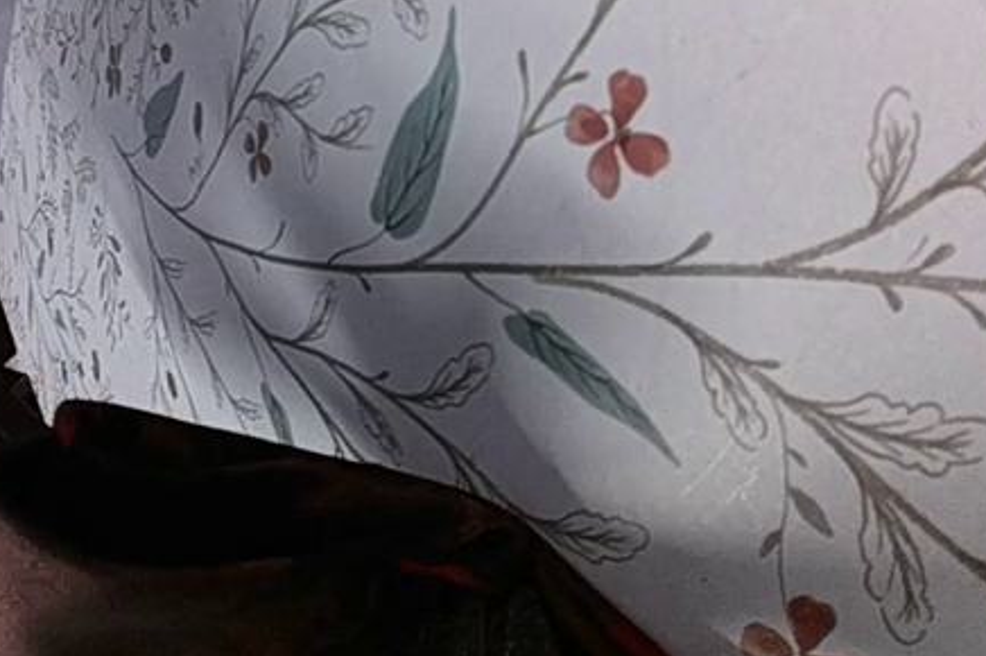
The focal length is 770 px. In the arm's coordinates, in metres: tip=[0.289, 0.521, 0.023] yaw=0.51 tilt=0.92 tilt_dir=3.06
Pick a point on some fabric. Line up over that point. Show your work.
Fabric: at (620, 114)
Going straight down, the gripper lands at: (487, 619)
Gap right in the picture ≈ 0.017 m
Gap up in the picture ≈ 0.064 m
Picture right, in the arm's axes = (cos(yaw), sin(yaw)) = (cos(0.51), sin(0.51)) = (0.873, 0.488)
Picture up, in the arm's axes = (-sin(yaw), cos(yaw)) = (-0.488, 0.873)
Move = gap right × picture right + gap up × picture up = 0.017 × (0.873, 0.488) + 0.064 × (-0.488, 0.873) = (-0.016, 0.064) m
New position = tip + move = (0.289, 0.521) + (-0.016, 0.064) = (0.273, 0.585) m
Length of the move = √((-0.016)² + 0.064²) = 0.066 m
Lined up already (within 0.02 m)? 0.066 ≥ 0.02, so no
